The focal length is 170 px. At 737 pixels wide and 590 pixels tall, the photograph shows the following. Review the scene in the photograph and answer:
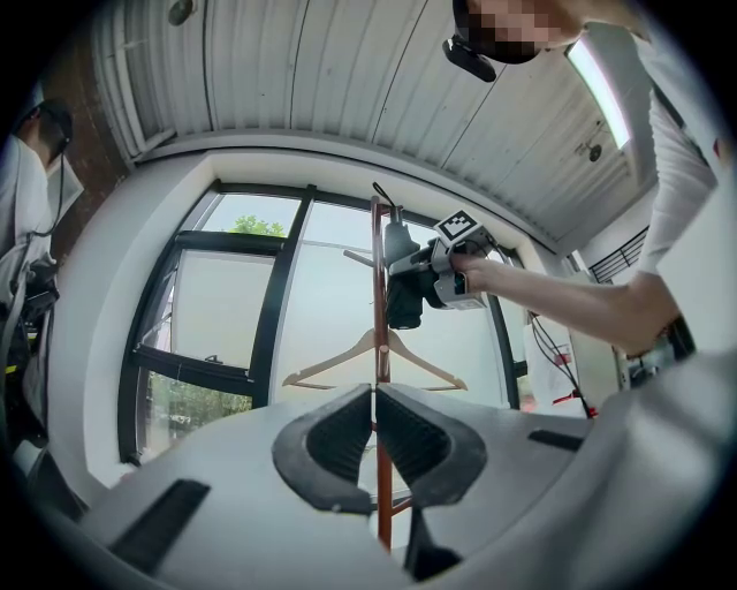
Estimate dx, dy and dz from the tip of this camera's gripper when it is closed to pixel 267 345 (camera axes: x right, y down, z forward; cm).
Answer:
(-51.5, 19.9, 66.3)

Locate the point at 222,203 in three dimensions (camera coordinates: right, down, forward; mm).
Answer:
(-1238, -767, 1104)

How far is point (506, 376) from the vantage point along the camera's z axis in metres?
1.10

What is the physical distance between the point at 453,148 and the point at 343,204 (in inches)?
44.00

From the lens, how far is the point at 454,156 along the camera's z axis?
4.105 feet

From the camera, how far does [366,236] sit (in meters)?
1.32

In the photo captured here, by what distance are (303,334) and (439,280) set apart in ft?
2.70

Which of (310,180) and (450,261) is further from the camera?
(310,180)

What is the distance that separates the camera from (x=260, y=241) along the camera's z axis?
963 millimetres

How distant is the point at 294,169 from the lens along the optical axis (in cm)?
115.1

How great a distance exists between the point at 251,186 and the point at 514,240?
293.1cm

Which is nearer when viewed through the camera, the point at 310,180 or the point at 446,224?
the point at 446,224

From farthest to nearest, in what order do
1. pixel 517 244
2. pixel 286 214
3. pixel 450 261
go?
1. pixel 517 244
2. pixel 286 214
3. pixel 450 261

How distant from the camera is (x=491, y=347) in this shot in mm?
1230

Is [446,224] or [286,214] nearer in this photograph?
[446,224]

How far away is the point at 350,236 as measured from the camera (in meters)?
1.28

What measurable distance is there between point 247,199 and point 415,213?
1.53 m

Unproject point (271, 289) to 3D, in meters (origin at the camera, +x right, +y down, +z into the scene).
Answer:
(-0.547, -0.025, 0.887)

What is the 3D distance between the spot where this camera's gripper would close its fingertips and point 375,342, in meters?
0.26

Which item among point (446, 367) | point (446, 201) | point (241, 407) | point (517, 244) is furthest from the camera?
point (517, 244)

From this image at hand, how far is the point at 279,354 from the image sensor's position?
0.82 metres

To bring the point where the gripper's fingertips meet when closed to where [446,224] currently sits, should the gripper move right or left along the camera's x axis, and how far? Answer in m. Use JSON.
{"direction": "right", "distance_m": 0.122}

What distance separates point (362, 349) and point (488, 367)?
129.5 centimetres

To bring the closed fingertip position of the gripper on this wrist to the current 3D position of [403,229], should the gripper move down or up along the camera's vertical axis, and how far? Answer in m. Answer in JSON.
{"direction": "up", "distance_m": 0.208}

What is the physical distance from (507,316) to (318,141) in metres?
2.27

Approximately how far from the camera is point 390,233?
40.3cm

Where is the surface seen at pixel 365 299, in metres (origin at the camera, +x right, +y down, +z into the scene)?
(-0.028, 0.030, 1.096)
